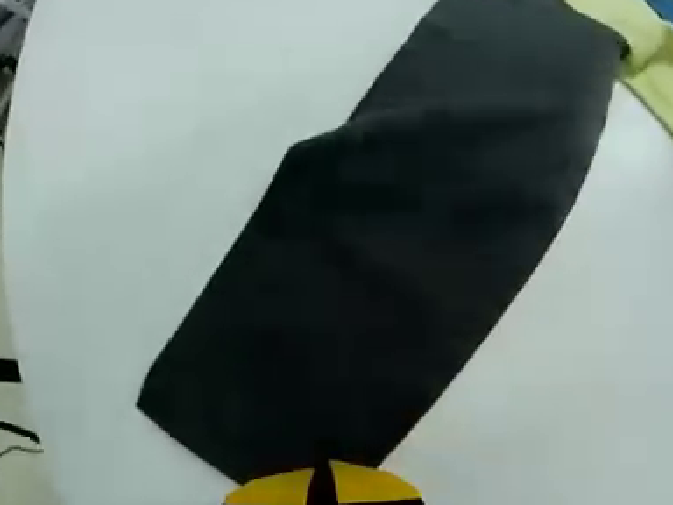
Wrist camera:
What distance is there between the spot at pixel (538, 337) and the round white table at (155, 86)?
235 mm or so.
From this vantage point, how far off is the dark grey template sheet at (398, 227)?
Roughly 146 mm.
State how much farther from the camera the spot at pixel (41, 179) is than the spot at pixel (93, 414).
That's about 44 mm.
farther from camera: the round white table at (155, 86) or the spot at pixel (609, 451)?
The round white table at (155, 86) is further away.
